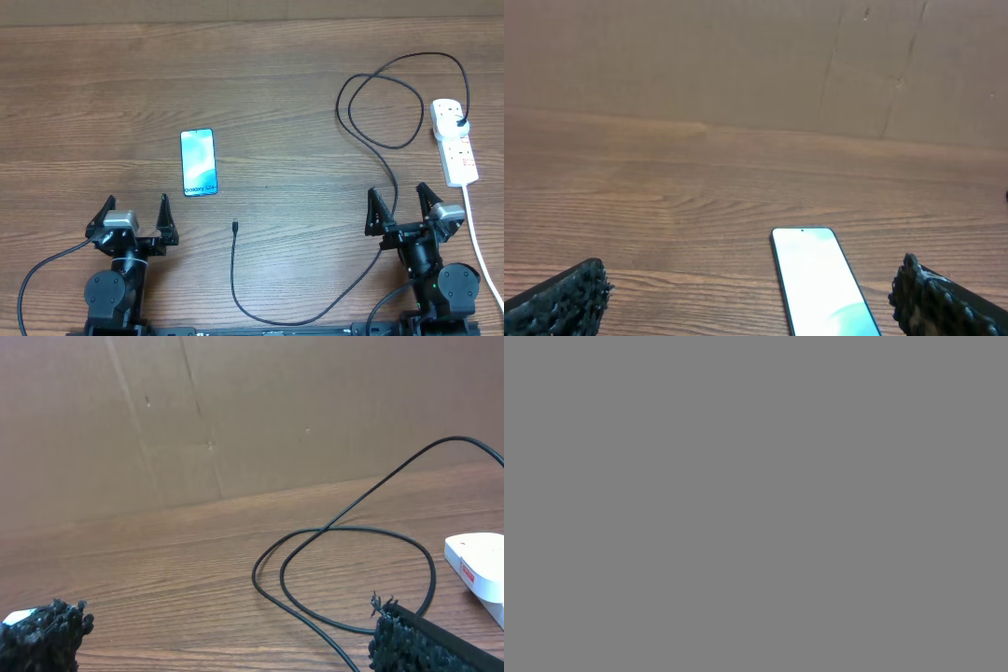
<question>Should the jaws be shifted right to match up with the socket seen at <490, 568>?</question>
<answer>Yes.</answer>
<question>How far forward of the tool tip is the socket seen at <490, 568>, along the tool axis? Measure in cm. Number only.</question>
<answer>15.0</answer>
